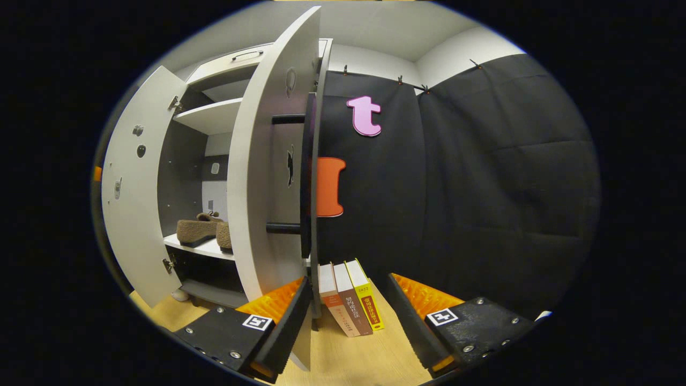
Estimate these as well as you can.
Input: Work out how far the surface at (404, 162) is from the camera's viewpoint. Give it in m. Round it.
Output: about 0.80 meters
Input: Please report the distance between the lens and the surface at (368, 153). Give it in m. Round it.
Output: about 0.77 meters
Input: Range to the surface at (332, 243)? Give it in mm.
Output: about 732 millimeters
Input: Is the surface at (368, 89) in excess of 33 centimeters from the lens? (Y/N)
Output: Y
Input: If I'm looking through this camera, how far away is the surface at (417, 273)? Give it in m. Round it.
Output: about 0.80 meters
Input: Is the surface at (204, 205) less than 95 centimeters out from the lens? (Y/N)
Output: Y
